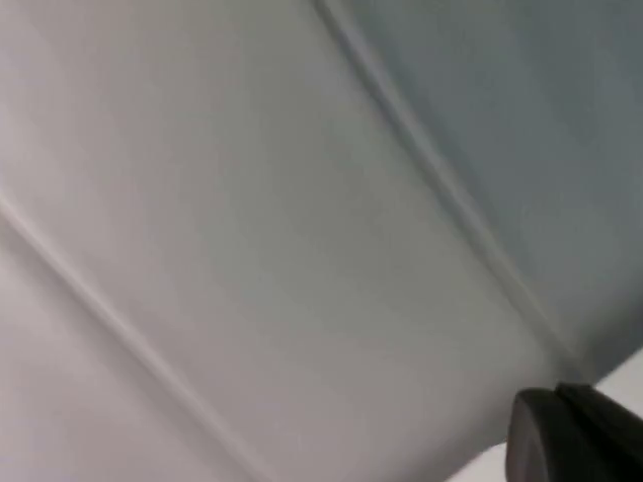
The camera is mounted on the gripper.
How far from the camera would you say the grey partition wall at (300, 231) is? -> From the viewpoint of this photo, the grey partition wall at (300, 231) is 0.666 m away.
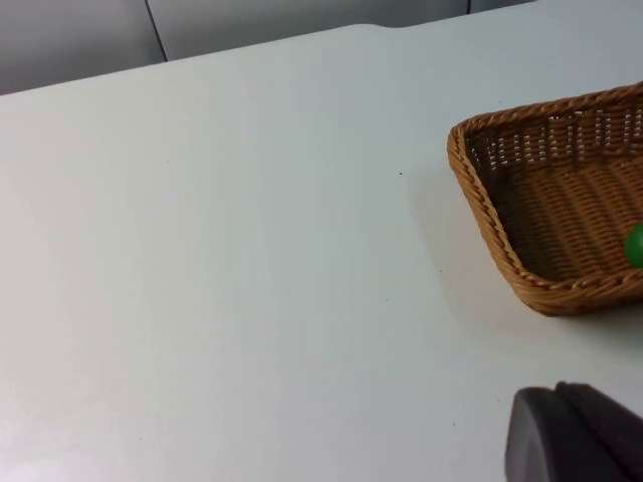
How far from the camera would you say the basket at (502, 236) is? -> From the viewpoint of this photo, the basket at (502, 236) is 0.460 m away.
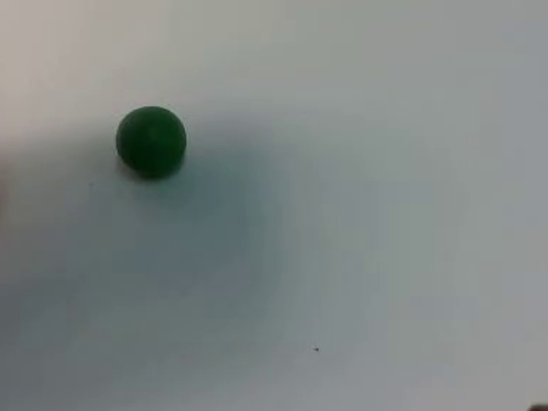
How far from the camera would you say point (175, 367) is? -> From the viewpoint of this photo, point (175, 367) is 0.459 m away.
